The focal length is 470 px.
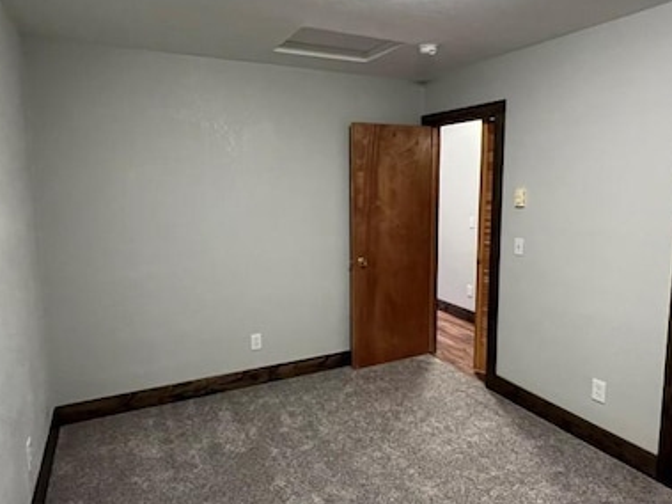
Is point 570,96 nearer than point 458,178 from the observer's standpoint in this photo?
Yes

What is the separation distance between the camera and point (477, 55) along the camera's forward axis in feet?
10.2

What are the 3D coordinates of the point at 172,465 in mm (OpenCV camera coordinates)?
(-865, 1129, 2562)

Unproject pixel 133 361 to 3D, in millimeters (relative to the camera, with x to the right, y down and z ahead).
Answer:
(-1329, 710, 3152)

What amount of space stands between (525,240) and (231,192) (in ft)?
6.61

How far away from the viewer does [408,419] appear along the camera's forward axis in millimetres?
3014

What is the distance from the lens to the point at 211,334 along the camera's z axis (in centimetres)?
338

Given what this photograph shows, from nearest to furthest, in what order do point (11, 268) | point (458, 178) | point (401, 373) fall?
point (11, 268), point (401, 373), point (458, 178)

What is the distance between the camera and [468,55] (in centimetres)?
311

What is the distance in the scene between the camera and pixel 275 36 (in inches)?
103

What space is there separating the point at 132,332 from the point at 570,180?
2.88 metres

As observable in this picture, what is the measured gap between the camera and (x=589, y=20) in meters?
2.38

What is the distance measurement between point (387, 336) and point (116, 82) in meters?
2.69

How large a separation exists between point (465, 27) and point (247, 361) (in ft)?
8.66

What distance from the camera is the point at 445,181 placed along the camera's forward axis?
17.3 ft

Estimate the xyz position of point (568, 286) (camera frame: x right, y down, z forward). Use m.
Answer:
(1.37, 0.20, 2.78)

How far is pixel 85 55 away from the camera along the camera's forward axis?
279 cm

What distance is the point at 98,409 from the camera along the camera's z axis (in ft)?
10.1

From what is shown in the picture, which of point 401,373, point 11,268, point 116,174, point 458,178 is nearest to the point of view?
point 11,268

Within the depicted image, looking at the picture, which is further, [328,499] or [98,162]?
[98,162]

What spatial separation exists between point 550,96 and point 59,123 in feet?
9.57

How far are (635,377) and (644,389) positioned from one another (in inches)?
2.7

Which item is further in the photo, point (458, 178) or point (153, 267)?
point (458, 178)
